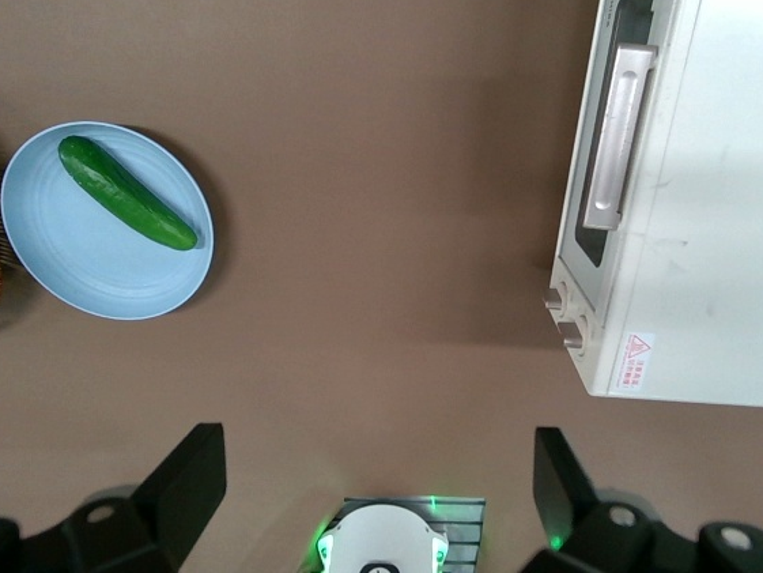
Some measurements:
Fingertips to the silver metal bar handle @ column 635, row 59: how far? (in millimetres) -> About 315 millimetres
